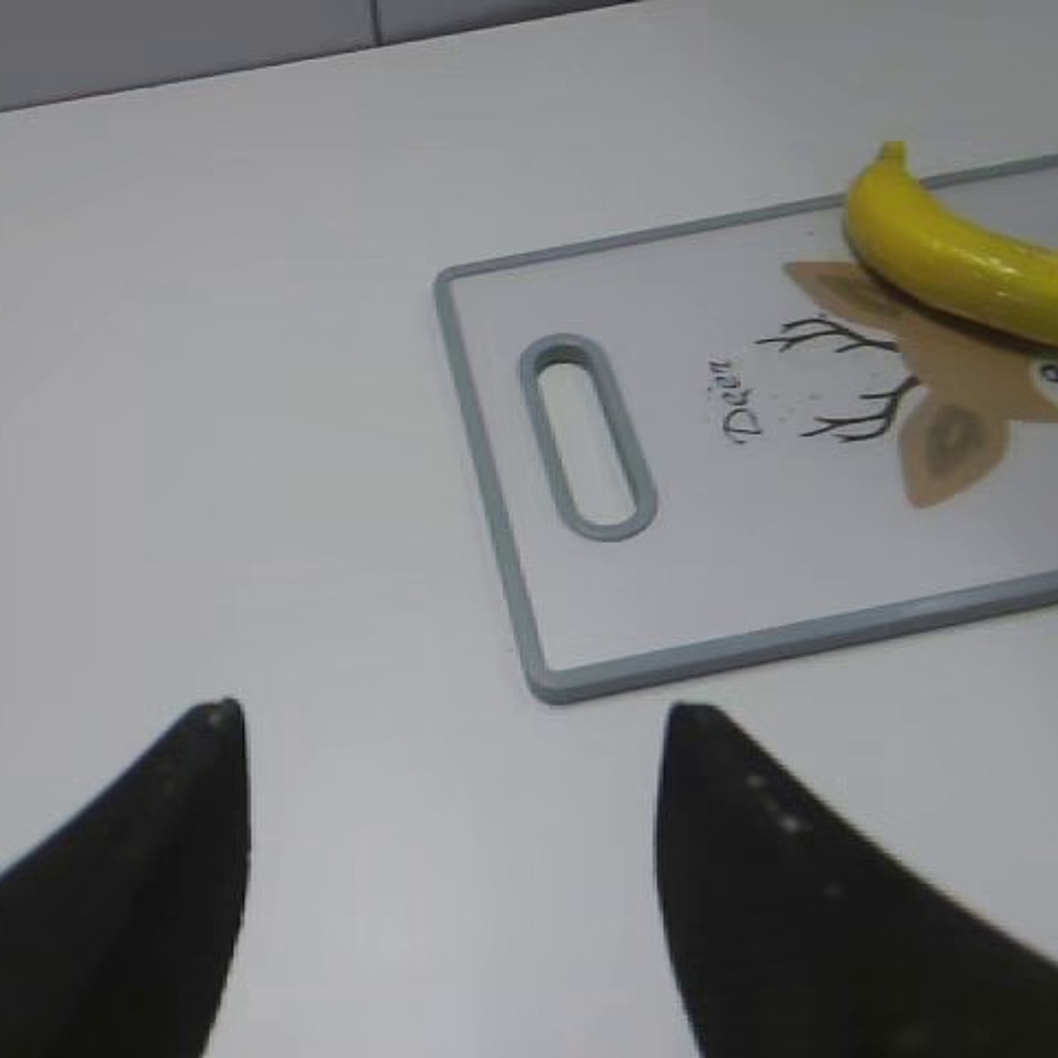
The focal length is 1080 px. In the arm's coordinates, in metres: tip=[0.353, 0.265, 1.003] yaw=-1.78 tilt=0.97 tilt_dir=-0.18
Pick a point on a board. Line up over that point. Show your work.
Board: at (776, 640)
Spot straight below the gripper: below the image
Offset right in the image ≈ 0.110 m
Offset up in the image ≈ 0.139 m
Image right, in the arm's axes = (cos(yaw), sin(yaw)) = (cos(-1.78), sin(-1.78)) = (-0.208, -0.978)
Image up, in the arm's axes = (-sin(yaw), cos(yaw)) = (0.978, -0.208)
Move = offset right × image right + offset up × image up = 0.110 × (-0.208, -0.978) + 0.139 × (0.978, -0.208) = (0.113, -0.136) m
Goal = tip + move = (0.353, 0.265) + (0.113, -0.136) = (0.466, 0.129) m
Length of the move = √(0.113² + (-0.136)²) = 0.177 m
Already lined up (within 0.02 m)? 0.177 ≥ 0.02, so no
